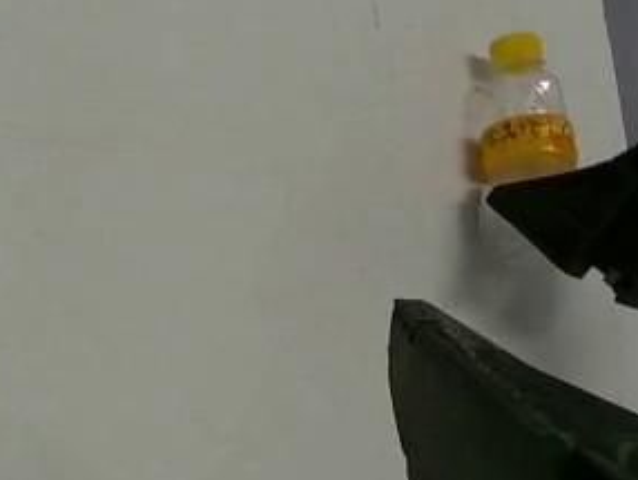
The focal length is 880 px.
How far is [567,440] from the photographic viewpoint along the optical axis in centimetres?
9.0

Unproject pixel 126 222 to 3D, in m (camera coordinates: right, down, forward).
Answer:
(-0.090, -0.008, 0.402)

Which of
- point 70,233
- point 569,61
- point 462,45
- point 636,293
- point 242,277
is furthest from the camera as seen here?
point 569,61

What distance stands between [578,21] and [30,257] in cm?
50.6

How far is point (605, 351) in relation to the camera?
67.2 cm

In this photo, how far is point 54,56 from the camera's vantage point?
0.386 metres

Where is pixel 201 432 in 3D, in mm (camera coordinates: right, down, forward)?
(-56, 92, 418)

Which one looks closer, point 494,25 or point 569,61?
point 494,25

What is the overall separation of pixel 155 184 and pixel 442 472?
12.32 inches

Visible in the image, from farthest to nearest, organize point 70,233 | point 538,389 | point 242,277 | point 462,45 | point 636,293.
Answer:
point 462,45 → point 636,293 → point 242,277 → point 70,233 → point 538,389

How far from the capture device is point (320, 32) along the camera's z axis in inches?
20.03

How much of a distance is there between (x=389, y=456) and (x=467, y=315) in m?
0.110

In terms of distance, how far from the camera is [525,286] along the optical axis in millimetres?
615

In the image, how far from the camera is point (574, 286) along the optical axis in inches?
25.83

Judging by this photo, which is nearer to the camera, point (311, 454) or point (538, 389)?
point (538, 389)

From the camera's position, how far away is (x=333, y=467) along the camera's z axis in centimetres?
47.4

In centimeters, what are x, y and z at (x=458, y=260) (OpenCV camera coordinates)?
(8.5, 1.2, 56.9)

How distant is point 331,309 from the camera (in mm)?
488

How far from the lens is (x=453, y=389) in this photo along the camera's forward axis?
119mm

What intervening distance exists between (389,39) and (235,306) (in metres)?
0.210

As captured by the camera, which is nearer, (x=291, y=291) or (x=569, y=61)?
(x=291, y=291)

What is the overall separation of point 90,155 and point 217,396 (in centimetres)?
13.2

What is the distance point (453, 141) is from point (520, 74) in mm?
70
